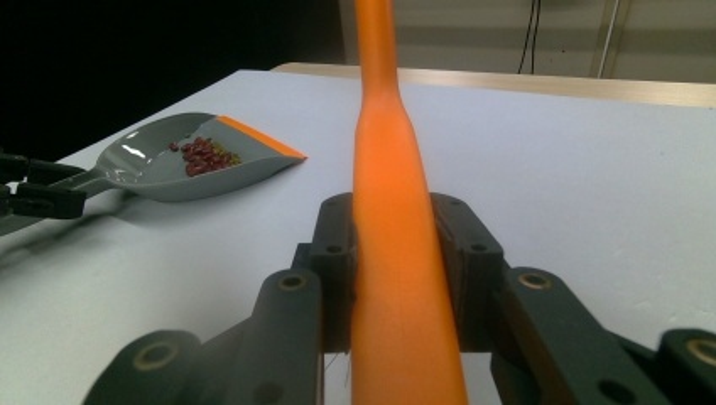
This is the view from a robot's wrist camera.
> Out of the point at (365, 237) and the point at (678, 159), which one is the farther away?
The point at (678, 159).
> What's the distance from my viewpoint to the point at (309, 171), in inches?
12.7 inches.
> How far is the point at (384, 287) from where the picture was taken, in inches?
3.2 inches.
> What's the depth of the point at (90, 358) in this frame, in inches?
8.0 inches.
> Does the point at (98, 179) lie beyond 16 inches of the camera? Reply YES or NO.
NO.
